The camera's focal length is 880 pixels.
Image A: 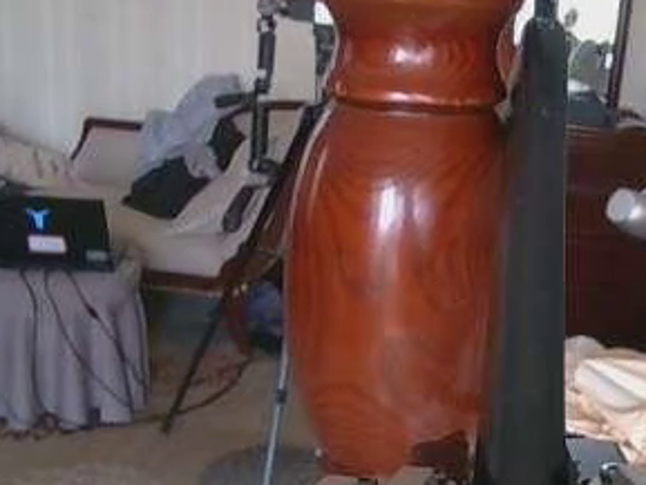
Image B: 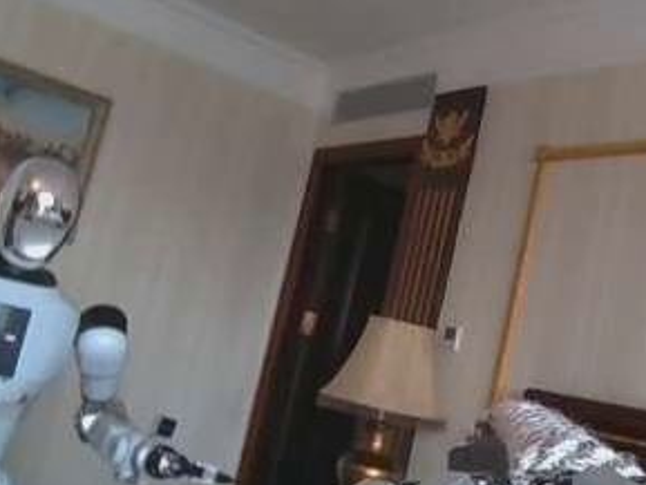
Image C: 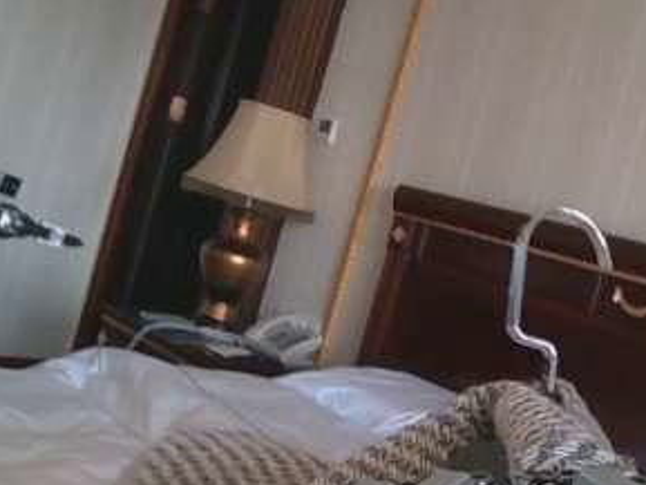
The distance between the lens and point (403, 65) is 9.2 ft.
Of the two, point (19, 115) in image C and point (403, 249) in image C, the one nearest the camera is point (403, 249) in image C.
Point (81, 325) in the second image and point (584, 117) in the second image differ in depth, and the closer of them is point (81, 325) in the second image.
